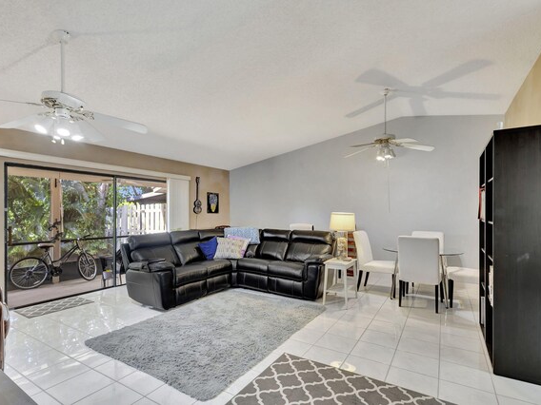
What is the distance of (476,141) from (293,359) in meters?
4.91

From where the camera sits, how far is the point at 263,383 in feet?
7.34

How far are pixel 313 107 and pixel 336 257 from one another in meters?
2.30

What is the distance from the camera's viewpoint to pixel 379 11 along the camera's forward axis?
2565mm

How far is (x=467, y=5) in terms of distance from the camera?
247cm

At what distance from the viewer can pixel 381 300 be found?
432cm

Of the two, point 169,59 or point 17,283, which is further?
point 17,283

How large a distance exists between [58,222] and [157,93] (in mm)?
2861

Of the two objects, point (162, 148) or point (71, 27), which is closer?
point (71, 27)

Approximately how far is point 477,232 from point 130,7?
5837 millimetres

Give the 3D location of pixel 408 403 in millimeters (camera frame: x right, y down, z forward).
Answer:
(912, 1338, 2043)

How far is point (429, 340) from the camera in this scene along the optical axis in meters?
3.03

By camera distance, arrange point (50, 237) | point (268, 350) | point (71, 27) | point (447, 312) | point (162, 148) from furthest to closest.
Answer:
point (162, 148) > point (50, 237) > point (447, 312) > point (268, 350) > point (71, 27)

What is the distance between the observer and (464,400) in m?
2.09

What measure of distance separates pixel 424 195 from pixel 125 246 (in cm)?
515

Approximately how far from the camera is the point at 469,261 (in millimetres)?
5361

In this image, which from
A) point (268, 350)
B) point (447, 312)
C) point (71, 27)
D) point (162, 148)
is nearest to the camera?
point (71, 27)

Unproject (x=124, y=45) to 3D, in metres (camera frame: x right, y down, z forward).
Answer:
(-1.24, -1.34, 2.54)

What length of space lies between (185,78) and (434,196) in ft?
15.4

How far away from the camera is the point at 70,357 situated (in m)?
2.57

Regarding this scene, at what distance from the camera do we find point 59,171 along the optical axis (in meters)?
4.46

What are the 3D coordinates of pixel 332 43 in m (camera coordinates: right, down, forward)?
(0.61, -1.56, 2.99)
